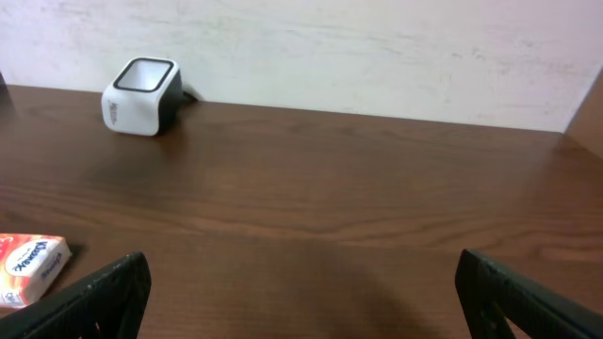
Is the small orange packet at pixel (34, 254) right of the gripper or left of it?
Left.
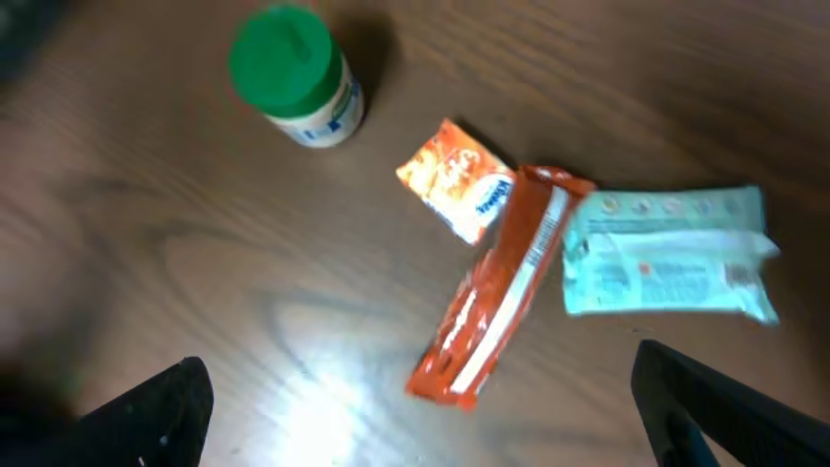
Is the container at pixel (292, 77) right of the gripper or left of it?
Left.
